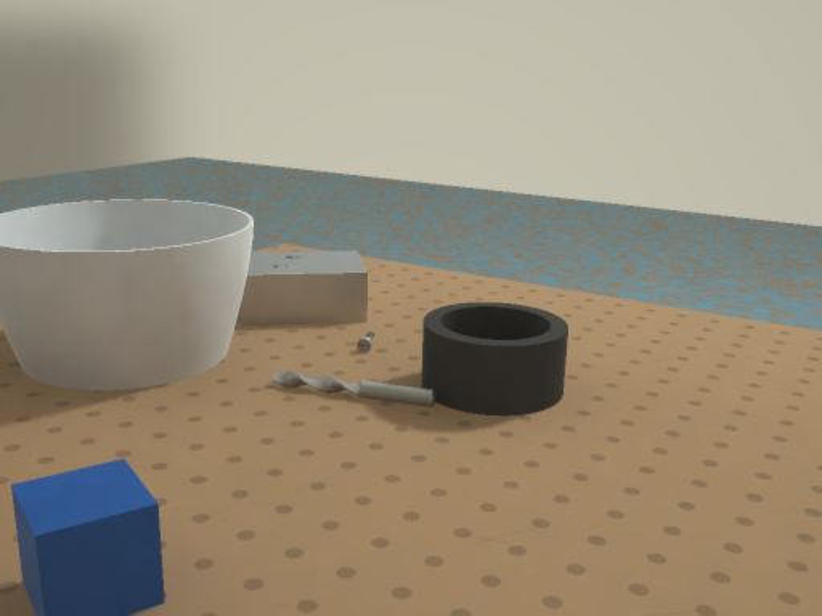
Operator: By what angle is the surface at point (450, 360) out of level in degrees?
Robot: 90
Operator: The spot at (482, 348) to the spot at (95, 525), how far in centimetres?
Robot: 27.8
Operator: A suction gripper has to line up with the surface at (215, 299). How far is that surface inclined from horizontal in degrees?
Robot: 78
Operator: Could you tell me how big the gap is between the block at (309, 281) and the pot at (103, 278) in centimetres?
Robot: 1.7
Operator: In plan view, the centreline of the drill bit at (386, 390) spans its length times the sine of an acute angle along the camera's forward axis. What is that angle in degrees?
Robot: 16
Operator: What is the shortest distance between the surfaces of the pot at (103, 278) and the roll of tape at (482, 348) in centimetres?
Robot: 13.6
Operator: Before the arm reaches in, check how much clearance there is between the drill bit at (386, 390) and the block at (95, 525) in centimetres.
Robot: 20.6
